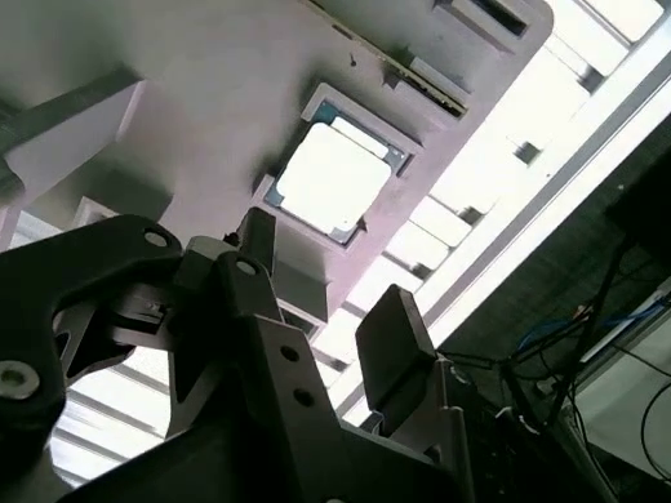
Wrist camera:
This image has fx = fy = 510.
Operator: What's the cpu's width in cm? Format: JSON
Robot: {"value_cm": 4.3}
